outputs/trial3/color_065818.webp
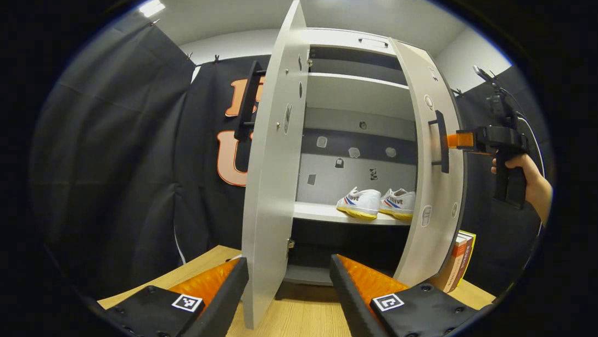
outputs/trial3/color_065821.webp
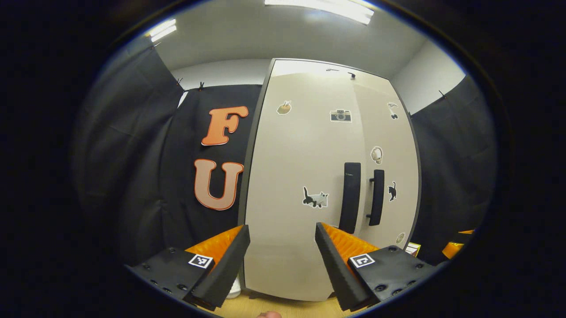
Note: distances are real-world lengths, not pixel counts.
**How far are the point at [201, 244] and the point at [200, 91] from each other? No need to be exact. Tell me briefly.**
Somewhere around 1.11 m.

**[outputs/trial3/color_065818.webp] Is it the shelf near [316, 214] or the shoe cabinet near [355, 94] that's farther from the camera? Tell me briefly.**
That would be the shoe cabinet.

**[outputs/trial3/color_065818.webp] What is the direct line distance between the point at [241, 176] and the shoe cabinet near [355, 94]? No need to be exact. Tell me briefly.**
Somewhere around 0.66 m.

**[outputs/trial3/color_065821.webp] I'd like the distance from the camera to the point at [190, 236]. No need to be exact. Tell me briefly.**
Its depth is about 0.66 m.

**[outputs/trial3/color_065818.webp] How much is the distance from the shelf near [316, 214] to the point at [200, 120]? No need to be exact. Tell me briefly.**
Looks like 0.81 m.

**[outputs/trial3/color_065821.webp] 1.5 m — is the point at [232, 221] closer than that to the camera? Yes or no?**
Yes

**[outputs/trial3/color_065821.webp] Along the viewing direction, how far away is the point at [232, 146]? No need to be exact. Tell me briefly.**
Looks like 0.71 m.

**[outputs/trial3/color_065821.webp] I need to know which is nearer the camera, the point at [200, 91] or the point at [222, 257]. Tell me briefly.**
The closer one is the point at [222, 257].

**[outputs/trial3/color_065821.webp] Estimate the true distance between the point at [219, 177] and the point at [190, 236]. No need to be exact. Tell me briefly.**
~0.55 m

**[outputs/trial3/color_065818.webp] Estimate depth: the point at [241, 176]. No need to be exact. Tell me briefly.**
The point at [241, 176] sits about 0.81 m away.

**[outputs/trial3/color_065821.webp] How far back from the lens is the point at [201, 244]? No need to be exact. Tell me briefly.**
Estimated at 0.08 m.

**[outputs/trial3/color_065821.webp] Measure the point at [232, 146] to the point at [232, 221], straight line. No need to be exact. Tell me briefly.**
That's roughly 0.46 m.

